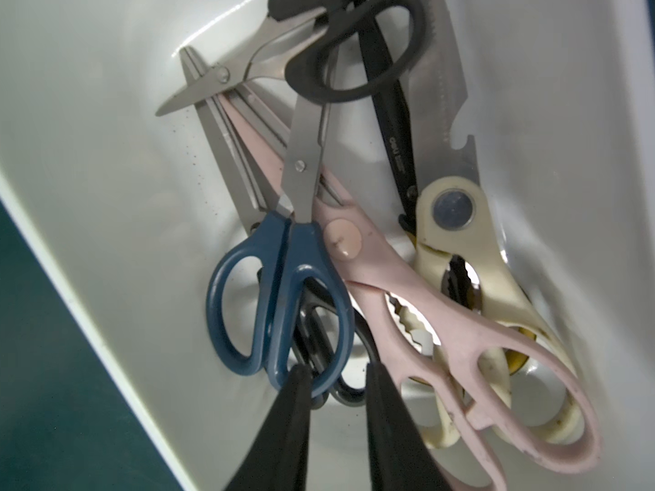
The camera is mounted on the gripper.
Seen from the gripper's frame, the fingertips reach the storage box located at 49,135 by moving 0.088 meters to the left, 0.066 meters up and 0.033 meters forward.
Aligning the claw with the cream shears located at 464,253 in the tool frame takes 0.053 meters to the right and 0.023 meters up.
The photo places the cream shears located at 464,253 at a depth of 0.117 meters.
